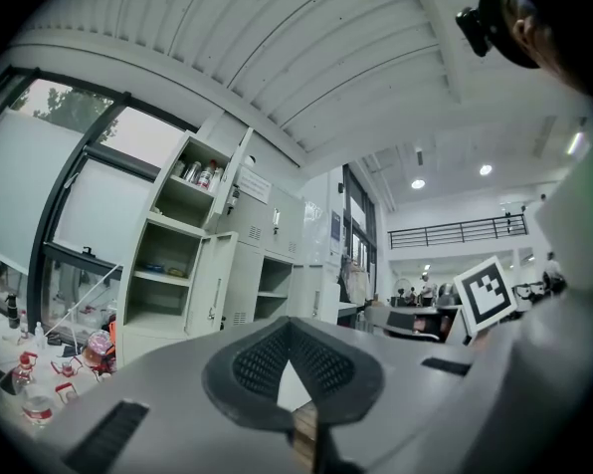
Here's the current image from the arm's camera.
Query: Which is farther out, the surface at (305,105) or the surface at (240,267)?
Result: surface at (305,105)
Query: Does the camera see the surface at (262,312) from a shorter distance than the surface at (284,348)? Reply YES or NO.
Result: NO.
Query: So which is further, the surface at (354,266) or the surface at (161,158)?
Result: surface at (354,266)
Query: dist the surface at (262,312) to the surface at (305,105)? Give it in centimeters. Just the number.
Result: 202.6
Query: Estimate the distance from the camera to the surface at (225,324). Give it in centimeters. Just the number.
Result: 60.2
